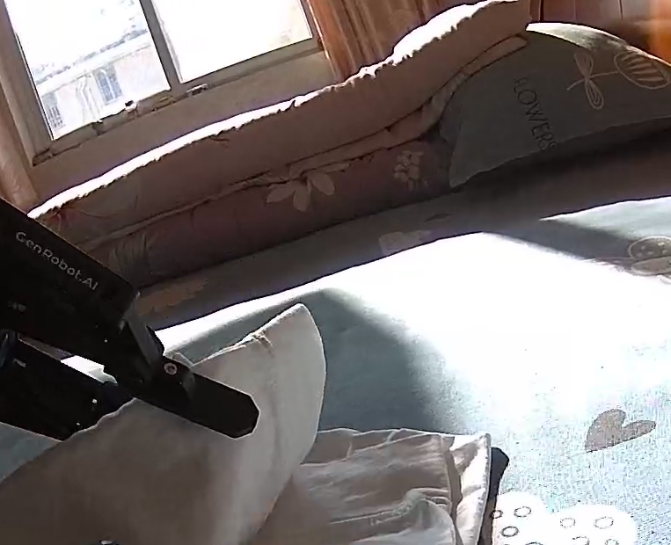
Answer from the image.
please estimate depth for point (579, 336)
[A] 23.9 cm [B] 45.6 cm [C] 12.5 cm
B

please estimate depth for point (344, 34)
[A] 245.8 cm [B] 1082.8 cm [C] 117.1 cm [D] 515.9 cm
A

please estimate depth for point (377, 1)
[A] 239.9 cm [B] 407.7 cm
A

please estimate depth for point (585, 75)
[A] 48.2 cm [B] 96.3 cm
B

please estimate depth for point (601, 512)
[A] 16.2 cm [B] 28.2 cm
B

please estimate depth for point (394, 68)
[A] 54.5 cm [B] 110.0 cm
B

